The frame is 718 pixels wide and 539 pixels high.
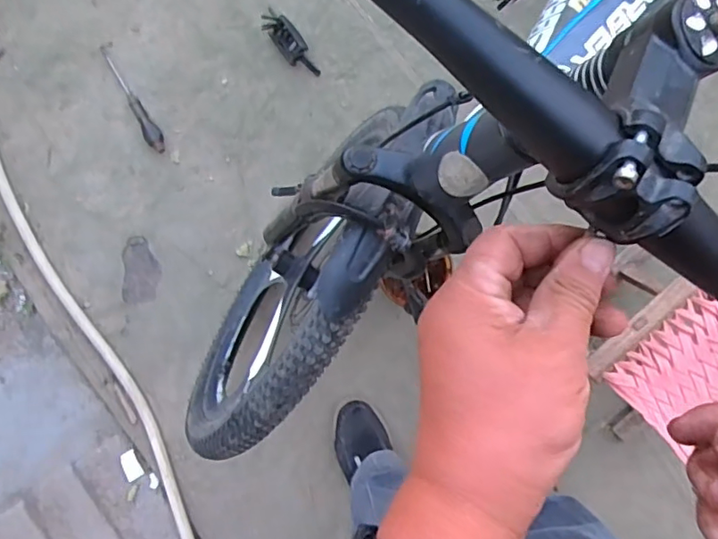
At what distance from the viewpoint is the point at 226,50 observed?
3.252 ft

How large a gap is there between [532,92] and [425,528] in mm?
168

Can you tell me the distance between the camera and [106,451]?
0.999m

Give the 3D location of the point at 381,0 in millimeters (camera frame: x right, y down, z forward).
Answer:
(8, -96, 199)

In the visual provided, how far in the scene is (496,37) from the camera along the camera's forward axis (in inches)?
7.92

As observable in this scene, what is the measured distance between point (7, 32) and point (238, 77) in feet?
1.406

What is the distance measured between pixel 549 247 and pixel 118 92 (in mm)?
988

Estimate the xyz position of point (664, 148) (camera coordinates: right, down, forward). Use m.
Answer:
(0.117, -0.046, 0.213)

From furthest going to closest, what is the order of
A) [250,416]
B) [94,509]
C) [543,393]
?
[94,509] → [250,416] → [543,393]

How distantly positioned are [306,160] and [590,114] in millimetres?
846

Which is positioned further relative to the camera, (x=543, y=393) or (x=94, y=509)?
(x=94, y=509)

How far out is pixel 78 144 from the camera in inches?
39.88

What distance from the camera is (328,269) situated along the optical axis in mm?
528

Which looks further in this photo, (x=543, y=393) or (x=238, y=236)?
(x=238, y=236)

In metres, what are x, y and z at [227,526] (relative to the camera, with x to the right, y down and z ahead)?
(-0.242, 0.475, 1.028)

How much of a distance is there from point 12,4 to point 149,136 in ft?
1.093

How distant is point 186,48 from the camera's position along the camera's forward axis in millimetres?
1022

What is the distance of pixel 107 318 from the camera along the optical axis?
102.5 cm

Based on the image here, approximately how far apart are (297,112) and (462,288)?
0.839 metres

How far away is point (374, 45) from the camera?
100.9 cm

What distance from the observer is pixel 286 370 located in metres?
0.550

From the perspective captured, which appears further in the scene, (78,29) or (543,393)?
(78,29)

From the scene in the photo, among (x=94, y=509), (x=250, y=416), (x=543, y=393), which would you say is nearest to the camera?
(x=543, y=393)
